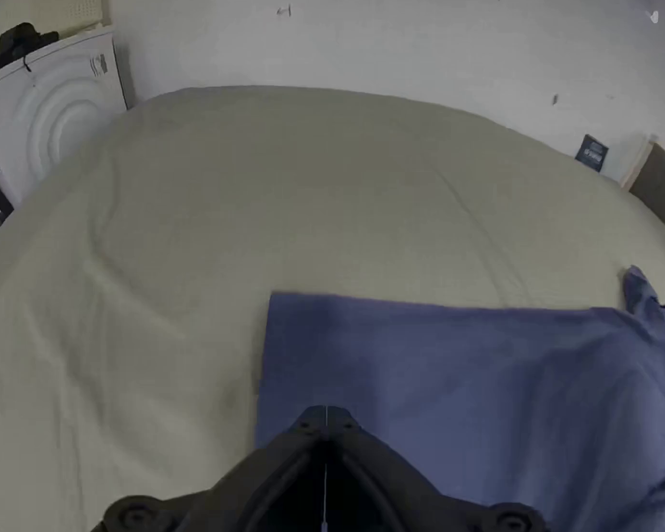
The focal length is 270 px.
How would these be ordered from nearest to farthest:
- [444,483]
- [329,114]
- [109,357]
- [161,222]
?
[444,483] → [109,357] → [161,222] → [329,114]

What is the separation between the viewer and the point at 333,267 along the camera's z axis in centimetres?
22.7

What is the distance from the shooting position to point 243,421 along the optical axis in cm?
14.0

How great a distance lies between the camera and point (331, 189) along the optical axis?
1.004 feet

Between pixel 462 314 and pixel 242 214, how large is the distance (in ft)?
0.74

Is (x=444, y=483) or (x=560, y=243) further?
(x=560, y=243)

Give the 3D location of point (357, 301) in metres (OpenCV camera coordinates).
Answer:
(0.019, 0.027, 0.204)

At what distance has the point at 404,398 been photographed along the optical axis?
15.7cm

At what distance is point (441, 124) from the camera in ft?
1.88

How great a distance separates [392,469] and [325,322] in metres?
0.13

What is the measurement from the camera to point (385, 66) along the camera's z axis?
28.90 inches

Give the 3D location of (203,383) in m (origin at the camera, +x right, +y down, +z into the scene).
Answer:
(-0.085, 0.075, 0.153)

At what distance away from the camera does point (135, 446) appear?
11.7 cm

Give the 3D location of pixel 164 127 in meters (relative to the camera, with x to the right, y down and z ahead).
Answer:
(-0.345, -0.300, 0.458)

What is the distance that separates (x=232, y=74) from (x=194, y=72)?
0.15 m

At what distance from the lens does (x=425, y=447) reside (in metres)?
0.14

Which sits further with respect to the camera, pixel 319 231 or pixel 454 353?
pixel 319 231

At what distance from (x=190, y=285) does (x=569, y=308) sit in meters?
0.38

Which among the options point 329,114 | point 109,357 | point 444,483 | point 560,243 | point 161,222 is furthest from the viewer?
point 329,114

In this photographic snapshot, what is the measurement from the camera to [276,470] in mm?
60

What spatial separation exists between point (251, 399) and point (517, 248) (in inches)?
12.31

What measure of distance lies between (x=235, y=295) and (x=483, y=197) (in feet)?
1.11
